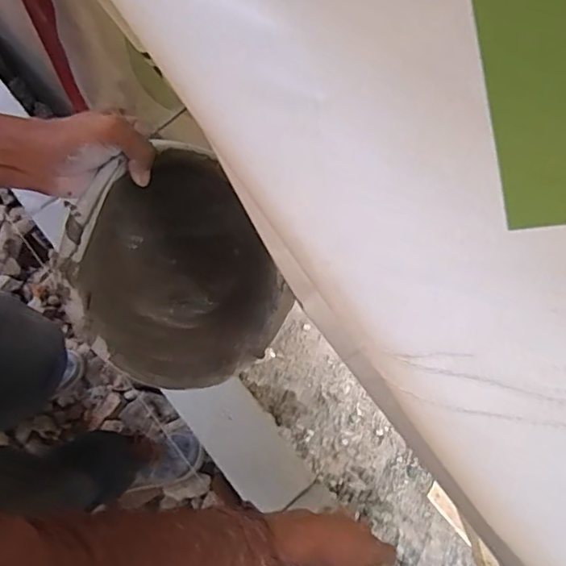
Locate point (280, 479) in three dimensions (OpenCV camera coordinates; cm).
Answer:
(-0.4, 26.9, 76.7)

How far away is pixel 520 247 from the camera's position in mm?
219

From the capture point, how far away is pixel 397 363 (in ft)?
0.830

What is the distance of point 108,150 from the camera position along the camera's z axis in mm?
463

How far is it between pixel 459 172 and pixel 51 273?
1419 millimetres

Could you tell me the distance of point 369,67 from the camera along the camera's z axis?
0.777 feet

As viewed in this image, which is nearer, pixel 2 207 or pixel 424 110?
pixel 424 110

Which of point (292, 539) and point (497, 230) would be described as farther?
point (292, 539)

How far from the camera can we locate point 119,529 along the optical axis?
1.370ft

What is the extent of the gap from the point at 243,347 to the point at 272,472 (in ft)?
0.840

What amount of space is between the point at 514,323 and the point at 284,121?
0.134m

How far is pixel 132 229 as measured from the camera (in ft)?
2.210

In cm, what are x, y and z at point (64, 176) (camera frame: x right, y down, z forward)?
(-18.3, -9.0, 47.1)

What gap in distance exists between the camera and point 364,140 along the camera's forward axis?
0.791 ft

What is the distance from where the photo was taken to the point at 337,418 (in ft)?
5.110

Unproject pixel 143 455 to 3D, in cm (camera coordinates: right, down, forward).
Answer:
(-29.3, 36.3, 117.4)

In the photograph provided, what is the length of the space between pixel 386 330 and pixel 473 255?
0.166ft

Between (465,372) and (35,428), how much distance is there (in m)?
1.298

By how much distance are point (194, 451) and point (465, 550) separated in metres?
0.784

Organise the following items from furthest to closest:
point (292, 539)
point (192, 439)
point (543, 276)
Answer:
point (192, 439) > point (292, 539) > point (543, 276)

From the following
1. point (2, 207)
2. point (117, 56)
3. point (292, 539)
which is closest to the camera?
point (292, 539)

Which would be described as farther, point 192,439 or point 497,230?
point 192,439

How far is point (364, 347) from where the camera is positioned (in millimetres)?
271
